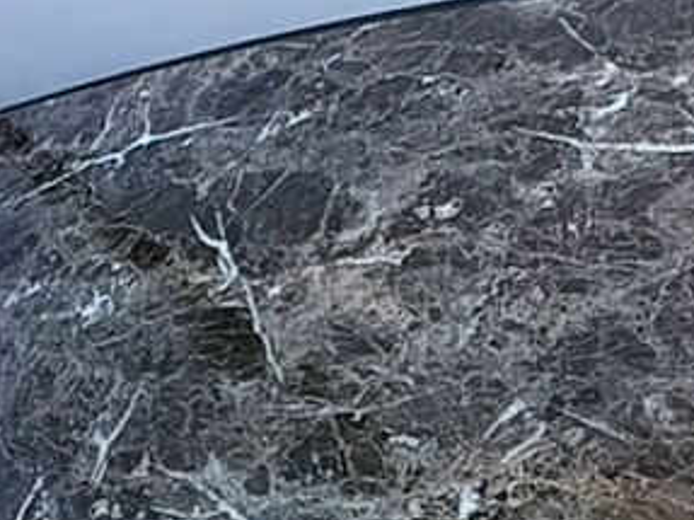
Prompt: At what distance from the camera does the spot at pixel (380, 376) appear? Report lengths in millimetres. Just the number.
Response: 401

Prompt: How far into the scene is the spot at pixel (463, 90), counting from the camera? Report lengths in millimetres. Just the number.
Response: 489

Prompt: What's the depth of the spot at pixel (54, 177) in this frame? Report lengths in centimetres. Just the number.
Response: 70.7

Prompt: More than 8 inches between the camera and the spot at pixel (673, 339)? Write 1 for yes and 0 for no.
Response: 1

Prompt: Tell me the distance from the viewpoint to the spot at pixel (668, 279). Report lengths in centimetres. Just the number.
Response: 35.1

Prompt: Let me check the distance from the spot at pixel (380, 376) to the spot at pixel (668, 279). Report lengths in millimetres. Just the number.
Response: 145

